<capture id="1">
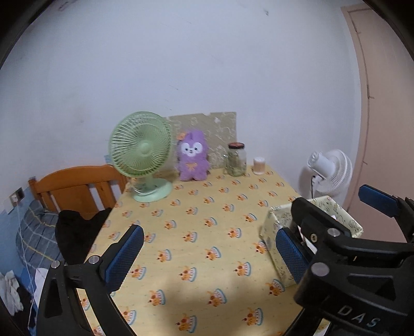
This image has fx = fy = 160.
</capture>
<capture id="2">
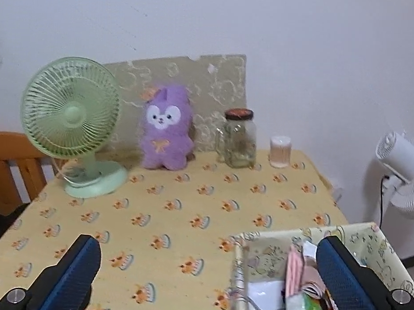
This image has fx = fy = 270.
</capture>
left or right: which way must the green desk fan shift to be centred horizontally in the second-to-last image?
right
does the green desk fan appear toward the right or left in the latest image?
left
